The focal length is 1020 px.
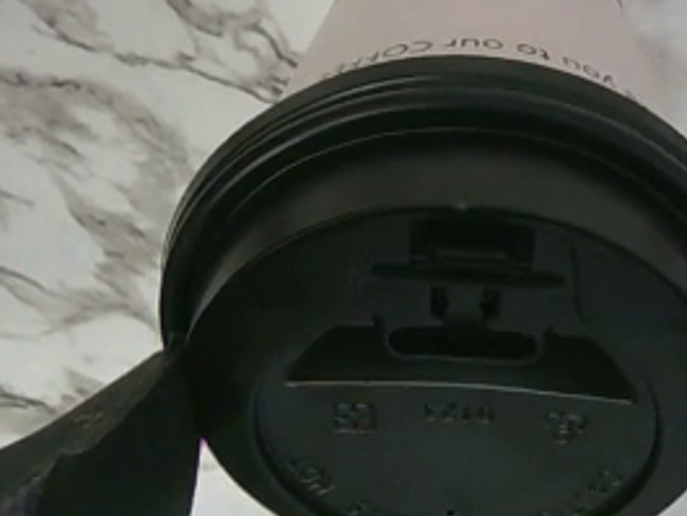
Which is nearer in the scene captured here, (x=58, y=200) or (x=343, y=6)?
(x=343, y=6)

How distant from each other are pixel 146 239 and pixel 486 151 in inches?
7.82

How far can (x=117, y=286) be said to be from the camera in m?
0.321

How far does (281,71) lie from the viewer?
0.884ft

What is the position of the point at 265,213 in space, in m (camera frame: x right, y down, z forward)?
(-0.009, -0.006, 0.130)

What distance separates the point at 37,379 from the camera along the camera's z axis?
0.349m

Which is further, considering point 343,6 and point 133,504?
point 343,6

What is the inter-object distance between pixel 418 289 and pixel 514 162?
0.065 feet

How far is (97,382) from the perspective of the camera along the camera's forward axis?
0.347 m

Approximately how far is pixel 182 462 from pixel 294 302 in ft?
0.088

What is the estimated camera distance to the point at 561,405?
13.3 centimetres

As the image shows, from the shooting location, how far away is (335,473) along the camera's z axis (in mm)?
150

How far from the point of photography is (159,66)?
27.3 cm

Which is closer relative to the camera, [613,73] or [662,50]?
[613,73]

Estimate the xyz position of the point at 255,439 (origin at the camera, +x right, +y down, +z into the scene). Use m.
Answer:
(-0.012, 0.025, 0.147)

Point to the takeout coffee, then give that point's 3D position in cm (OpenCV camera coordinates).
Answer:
(460, 333), at (1.5, 1.0, 13.2)

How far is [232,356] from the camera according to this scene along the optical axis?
0.452ft

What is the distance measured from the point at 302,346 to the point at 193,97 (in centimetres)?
15.5
